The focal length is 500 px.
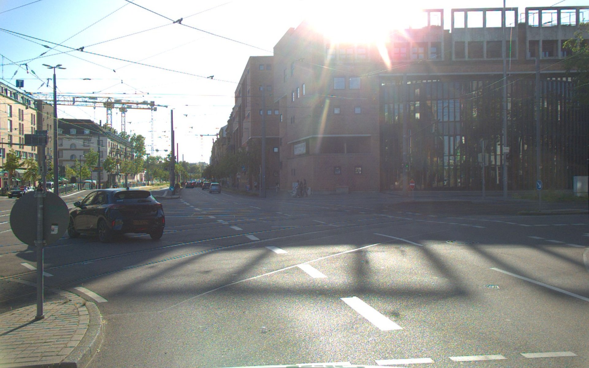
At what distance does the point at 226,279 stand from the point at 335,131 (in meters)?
50.1

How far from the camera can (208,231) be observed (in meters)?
16.3

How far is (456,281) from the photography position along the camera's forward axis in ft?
25.2

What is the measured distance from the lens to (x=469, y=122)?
53942 mm

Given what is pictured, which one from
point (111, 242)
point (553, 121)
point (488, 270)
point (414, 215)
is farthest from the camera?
point (553, 121)

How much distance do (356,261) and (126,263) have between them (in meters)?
4.71

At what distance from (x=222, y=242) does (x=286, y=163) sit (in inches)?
2308

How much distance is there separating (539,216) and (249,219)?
11566 millimetres

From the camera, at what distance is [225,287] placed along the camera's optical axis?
23.9ft

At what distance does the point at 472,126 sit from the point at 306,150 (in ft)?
81.5

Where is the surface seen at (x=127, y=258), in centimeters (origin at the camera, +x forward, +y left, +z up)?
(1078, 373, -162)

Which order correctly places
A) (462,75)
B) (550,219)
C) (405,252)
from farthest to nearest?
(462,75) → (550,219) → (405,252)

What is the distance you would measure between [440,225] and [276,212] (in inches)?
402

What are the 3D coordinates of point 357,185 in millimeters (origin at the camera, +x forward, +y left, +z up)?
(57207, -6738, -481)

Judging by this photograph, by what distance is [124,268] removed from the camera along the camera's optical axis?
381 inches

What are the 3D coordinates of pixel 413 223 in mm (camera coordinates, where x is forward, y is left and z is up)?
(17681, -4078, -1430)

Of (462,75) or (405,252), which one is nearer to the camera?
(405,252)

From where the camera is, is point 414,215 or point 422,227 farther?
point 414,215

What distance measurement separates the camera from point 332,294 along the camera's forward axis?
6877mm

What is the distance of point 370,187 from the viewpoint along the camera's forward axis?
5712cm

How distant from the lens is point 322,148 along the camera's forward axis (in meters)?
69.8

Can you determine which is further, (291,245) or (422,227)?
(422,227)

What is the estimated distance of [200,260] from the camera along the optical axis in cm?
1041
